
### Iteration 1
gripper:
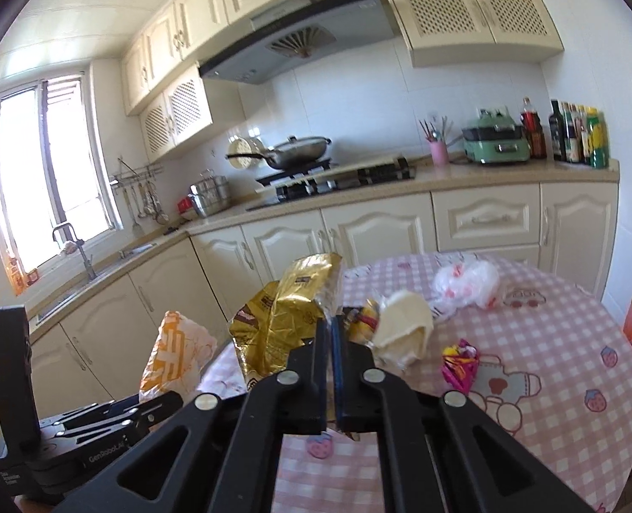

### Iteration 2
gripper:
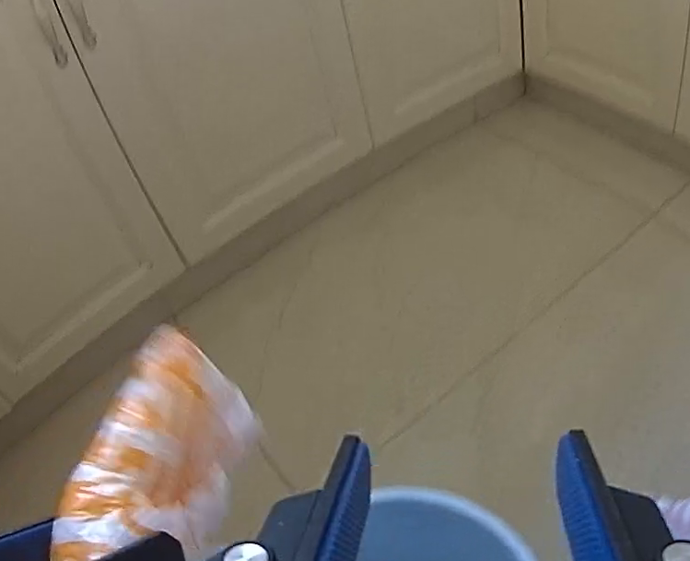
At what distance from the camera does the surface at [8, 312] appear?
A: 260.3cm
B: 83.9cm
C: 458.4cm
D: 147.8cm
B
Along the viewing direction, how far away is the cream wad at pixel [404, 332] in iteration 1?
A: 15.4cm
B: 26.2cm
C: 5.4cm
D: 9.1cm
B
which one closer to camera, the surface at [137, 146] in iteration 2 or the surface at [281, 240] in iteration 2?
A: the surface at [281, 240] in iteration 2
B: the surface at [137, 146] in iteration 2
B
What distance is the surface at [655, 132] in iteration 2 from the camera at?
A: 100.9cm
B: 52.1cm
A
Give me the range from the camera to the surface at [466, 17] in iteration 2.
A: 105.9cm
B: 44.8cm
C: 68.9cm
A
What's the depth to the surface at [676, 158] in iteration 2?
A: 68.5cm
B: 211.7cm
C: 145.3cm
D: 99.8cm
D
